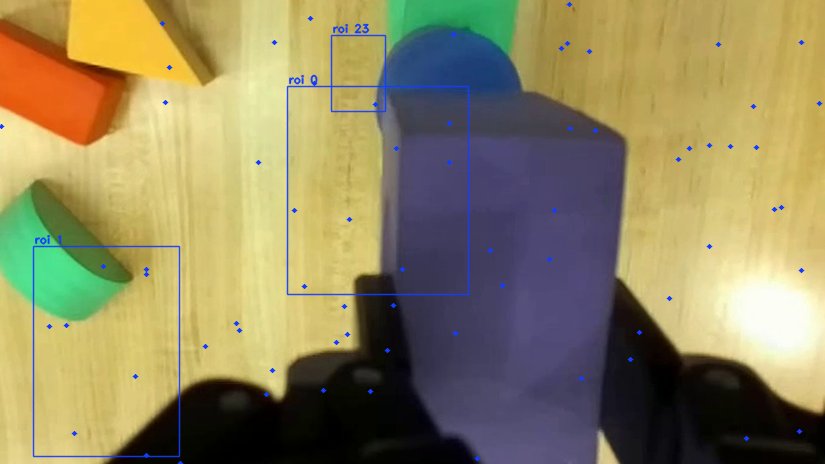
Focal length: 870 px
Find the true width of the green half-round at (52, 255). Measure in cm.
About 5.1 cm
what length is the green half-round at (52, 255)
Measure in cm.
About 7.7 cm
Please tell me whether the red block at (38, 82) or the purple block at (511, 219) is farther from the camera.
The red block
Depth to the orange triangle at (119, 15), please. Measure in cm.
About 44.6 cm
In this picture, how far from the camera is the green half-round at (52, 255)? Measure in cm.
About 47.7 cm
